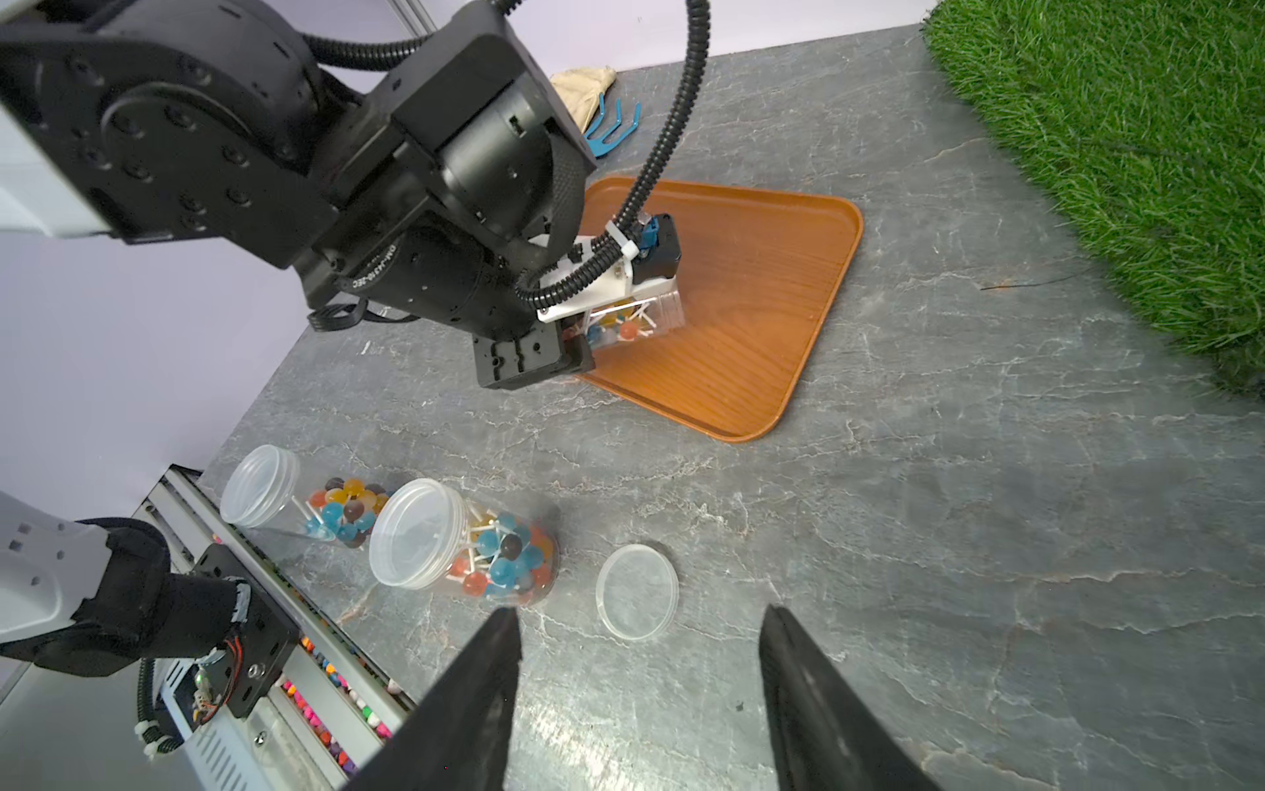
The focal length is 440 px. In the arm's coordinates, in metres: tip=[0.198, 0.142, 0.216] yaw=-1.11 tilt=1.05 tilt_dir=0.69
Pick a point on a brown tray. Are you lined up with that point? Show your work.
Brown tray: at (766, 245)
Where the gripper would land if it went straight down: (767, 663)
Gap right in the picture ~ 0.042 m
Gap up in the picture ~ 0.295 m
Picture right, in the arm's axes = (cos(yaw), sin(yaw)) = (cos(-1.11), sin(-1.11)) = (0.445, -0.896)
Picture up, in the arm's axes = (-sin(yaw), cos(yaw)) = (0.896, 0.445)
Move = gap right * picture right + gap up * picture up = 0.042 * (0.445, -0.896) + 0.295 * (0.896, 0.445) = (0.283, 0.094) m
Target = tip + move = (0.198, 0.142) + (0.283, 0.094) = (0.481, 0.236) m
Length of the move = sqrt(0.283**2 + 0.094**2) = 0.298 m
Lined up (within 0.02 m)? 0.298 >= 0.02, so no
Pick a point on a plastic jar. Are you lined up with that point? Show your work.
Plastic jar: at (458, 548)
Where the gripper would land if it went straight down: (767, 663)
Gap right in the picture ~ -0.148 m
Gap up in the picture ~ 0.049 m
Picture right, in the arm's axes = (cos(yaw), sin(yaw)) = (cos(-1.11), sin(-1.11)) = (0.445, -0.896)
Picture up, in the arm's axes = (-sin(yaw), cos(yaw)) = (0.896, 0.445)
Move = gap right * picture right + gap up * picture up = -0.148 * (0.445, -0.896) + 0.049 * (0.896, 0.445) = (-0.022, 0.154) m
Target = tip + move = (0.198, 0.142) + (-0.022, 0.154) = (0.176, 0.296) m
Length of the move = sqrt((-0.022)**2 + 0.154**2) = 0.156 m
Lined up (within 0.02 m)? 0.156 >= 0.02, so no
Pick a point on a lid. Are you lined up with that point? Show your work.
Lid: at (639, 575)
Where the gripper would land if it went straight down: (767, 663)
Gap right in the picture ~ -0.078 m
Gap up in the picture ~ 0.049 m
Picture right, in the arm's axes = (cos(yaw), sin(yaw)) = (cos(-1.11), sin(-1.11)) = (0.445, -0.896)
Picture up, in the arm's axes = (-sin(yaw), cos(yaw)) = (0.896, 0.445)
Move = gap right * picture right + gap up * picture up = -0.078 * (0.445, -0.896) + 0.049 * (0.896, 0.445) = (0.009, 0.092) m
Target = tip + move = (0.198, 0.142) + (0.009, 0.092) = (0.207, 0.234) m
Length of the move = sqrt(0.009**2 + 0.092**2) = 0.092 m
Lined up (within 0.02 m)? 0.092 >= 0.02, so no
